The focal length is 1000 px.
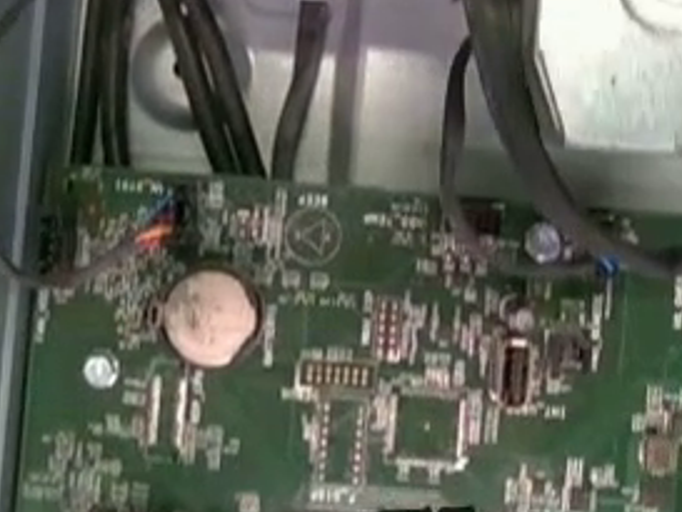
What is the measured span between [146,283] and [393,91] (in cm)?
7.1

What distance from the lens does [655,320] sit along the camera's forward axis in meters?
0.218

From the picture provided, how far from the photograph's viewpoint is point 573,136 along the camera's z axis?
5.29 inches

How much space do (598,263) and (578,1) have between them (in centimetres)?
9.4

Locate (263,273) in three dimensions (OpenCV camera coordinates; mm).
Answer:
(-17, 3, 221)

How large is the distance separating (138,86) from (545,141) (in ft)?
0.396

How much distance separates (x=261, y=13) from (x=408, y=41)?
36 mm

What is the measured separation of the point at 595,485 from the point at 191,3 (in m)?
0.140

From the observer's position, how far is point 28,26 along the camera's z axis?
8.10 inches

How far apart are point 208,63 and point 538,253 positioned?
87mm

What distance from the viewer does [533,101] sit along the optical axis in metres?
0.145

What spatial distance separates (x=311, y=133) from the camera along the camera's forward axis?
232mm

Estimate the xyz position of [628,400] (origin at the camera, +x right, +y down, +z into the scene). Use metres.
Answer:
(0.063, 0.031, 0.219)

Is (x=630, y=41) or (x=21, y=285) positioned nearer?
(x=630, y=41)

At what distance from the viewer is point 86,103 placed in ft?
0.756

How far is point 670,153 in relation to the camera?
0.135m

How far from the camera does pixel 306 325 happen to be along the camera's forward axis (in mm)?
221

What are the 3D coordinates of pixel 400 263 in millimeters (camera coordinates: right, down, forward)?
(13, 1, 219)

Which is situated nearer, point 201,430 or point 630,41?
point 630,41

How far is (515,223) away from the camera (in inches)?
8.53

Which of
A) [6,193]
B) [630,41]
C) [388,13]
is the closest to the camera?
[630,41]

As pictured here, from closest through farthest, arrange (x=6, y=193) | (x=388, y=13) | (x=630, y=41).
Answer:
(x=630, y=41)
(x=6, y=193)
(x=388, y=13)
